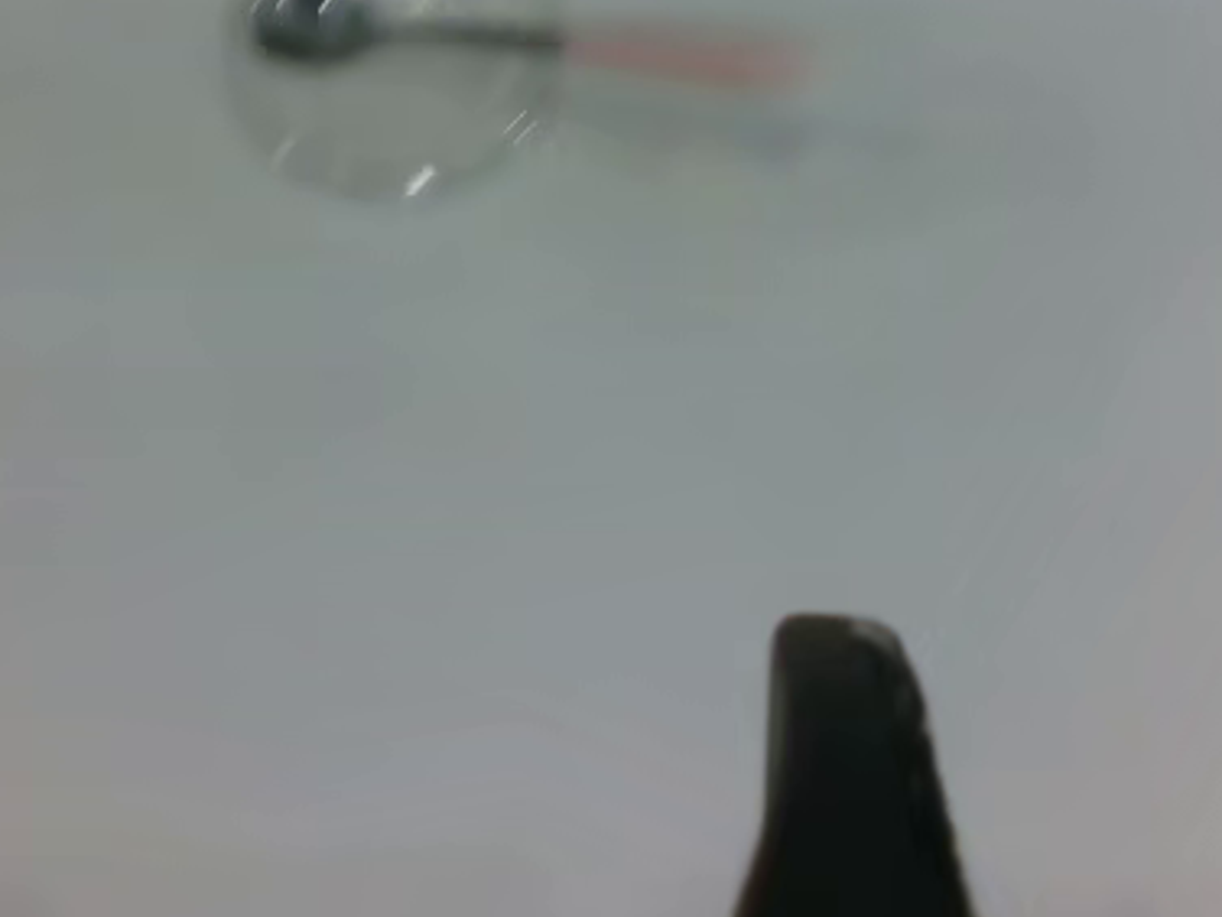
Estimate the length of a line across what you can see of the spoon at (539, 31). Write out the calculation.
Real size ≈ 13.9 cm
Endpoints: (251, 14), (786, 46)
Size in pixels = √((786 − 251)² + (46 − 14)²) = 536 px
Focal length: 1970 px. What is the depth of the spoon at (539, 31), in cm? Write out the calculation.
Distance = focal length × real size / size in pixels = 1970 × 13.9 / 536 = 51.1 cm
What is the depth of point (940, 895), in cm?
9.0
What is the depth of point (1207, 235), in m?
0.482
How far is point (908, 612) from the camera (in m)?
0.451
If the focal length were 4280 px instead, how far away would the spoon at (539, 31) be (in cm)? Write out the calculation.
Distance = focal length × real size / size in pixels = 4280 × 13.9 / 536 = 111.0 cm
